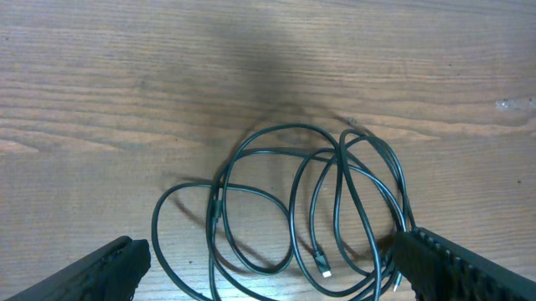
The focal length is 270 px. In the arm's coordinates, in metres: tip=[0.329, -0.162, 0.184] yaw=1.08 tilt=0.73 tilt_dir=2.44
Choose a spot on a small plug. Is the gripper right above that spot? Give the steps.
Small plug: pixel (321, 260)
Where the gripper would land: (234, 230)
Error right in the picture ≈ 0.089 m
Error up in the picture ≈ -0.029 m
Picture right, in the arm's axes = (cos(yaw), sin(yaw)) = (cos(1.08), sin(1.08)) = (0.471, 0.882)
Picture up, in the arm's axes = (-sin(yaw), cos(yaw)) = (-0.882, 0.471)
Move = error right × picture right + error up × picture up = 0.089 × (0.471, 0.882) + (-0.029) × (-0.882, 0.471) = (0.067, 0.065) m
Goal = tip + move = (0.329, -0.162) + (0.067, 0.065) = (0.396, -0.097) m
Distance to move = √(0.067² + 0.065²) = 0.093 m
Lined up (within 0.02 m)? 0.093 ≥ 0.02, so no
